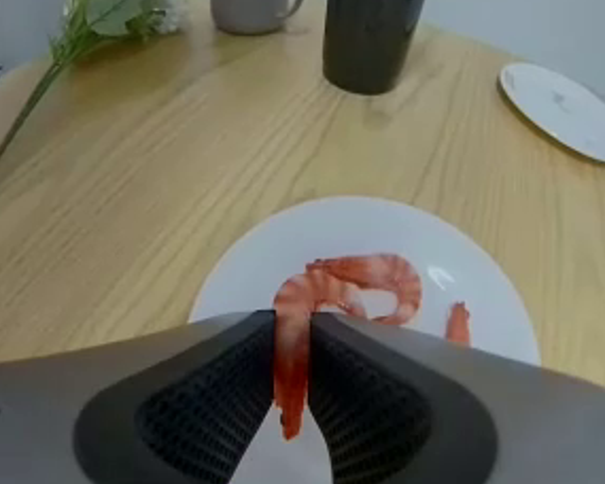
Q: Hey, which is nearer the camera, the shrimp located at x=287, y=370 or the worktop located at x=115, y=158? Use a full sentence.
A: Between the shrimp located at x=287, y=370 and the worktop located at x=115, y=158, the one closer to the camera is the shrimp.
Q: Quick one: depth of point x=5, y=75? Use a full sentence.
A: Point x=5, y=75 lies at roughly 9.0 inches from the camera.
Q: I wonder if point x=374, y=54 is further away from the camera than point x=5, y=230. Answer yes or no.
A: yes
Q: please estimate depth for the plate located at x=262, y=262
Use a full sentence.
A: The z-distance from the camera to the plate located at x=262, y=262 is 6.0 inches.
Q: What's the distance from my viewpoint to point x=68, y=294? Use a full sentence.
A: Relative to the camera, point x=68, y=294 sits at a depth of 5.6 inches.
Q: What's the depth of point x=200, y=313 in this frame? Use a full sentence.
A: Point x=200, y=313 is at a depth of 5.3 inches.
